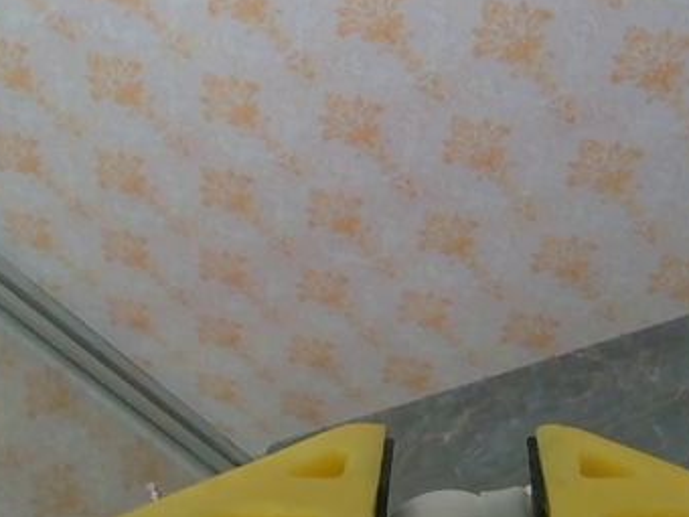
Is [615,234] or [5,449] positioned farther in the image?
[5,449]

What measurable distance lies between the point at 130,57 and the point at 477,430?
42.2 cm

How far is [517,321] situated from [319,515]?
24.92 inches

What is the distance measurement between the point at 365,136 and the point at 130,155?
0.210m

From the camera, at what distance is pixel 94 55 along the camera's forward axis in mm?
621

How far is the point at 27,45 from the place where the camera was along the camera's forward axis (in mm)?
633

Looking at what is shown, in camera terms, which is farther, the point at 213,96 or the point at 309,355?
the point at 309,355

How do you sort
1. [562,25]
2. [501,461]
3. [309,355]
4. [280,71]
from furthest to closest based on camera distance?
[309,355], [501,461], [280,71], [562,25]

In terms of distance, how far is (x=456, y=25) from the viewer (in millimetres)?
509

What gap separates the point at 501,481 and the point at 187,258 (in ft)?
1.117

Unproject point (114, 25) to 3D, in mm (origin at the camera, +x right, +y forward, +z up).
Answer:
(-167, 595, 172)

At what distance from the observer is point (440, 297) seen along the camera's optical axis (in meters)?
0.694

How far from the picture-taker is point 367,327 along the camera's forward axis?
0.751 metres

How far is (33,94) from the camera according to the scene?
0.668 metres

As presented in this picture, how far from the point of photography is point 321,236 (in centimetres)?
68.5

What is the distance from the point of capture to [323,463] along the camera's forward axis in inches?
3.31

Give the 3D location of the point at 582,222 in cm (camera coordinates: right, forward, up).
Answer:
(18.2, 59.1, 2.7)

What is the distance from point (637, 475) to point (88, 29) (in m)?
0.603

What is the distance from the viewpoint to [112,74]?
62.9cm

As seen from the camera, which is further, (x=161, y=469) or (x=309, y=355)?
(x=161, y=469)

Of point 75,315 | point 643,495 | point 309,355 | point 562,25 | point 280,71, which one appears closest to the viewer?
point 643,495

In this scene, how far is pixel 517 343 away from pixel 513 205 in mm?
161

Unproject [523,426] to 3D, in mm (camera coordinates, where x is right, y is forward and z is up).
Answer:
(152, 671, -141)
